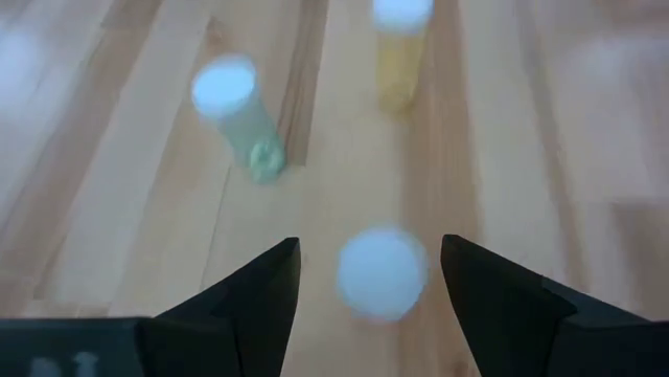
Operator: closer one? point (491, 327) / point (479, 124)
Robot: point (491, 327)
Operator: Depth of point (439, 28) minus depth of point (600, 193)? (in centimetres) Leave out the unit.
Robot: 5.8
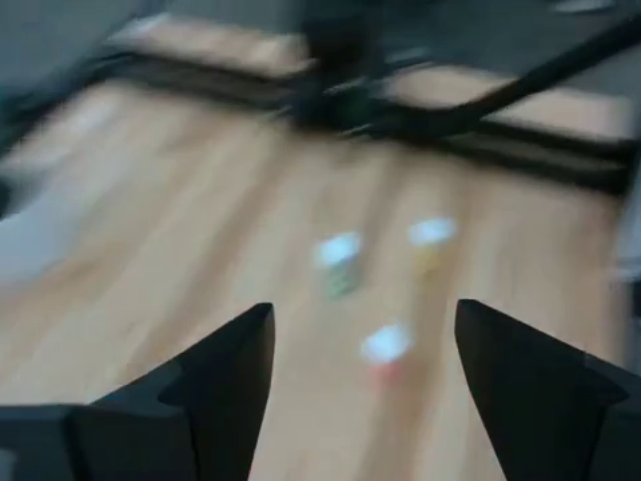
Operator: closer one? point (279, 404) / point (322, 238)
Robot: point (279, 404)
